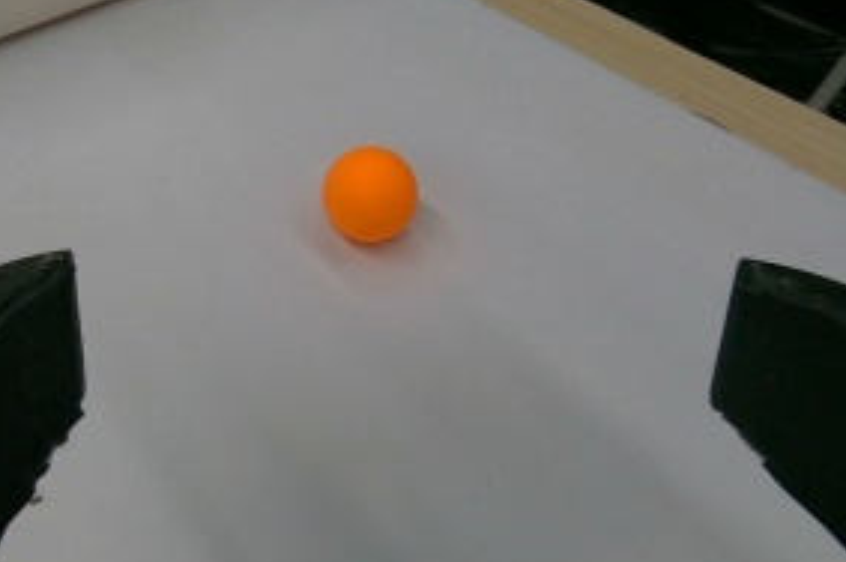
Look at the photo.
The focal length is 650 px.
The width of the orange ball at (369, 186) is 4cm.
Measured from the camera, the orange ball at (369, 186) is 26cm away.
